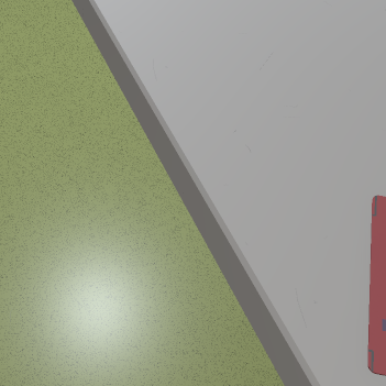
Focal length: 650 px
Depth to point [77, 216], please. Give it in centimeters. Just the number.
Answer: 124.0
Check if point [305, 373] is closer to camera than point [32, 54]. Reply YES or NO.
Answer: YES
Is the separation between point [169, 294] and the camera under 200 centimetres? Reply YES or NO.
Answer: YES
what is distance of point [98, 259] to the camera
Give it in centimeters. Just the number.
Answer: 118.1
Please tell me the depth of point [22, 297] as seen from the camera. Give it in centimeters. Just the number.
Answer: 112.9
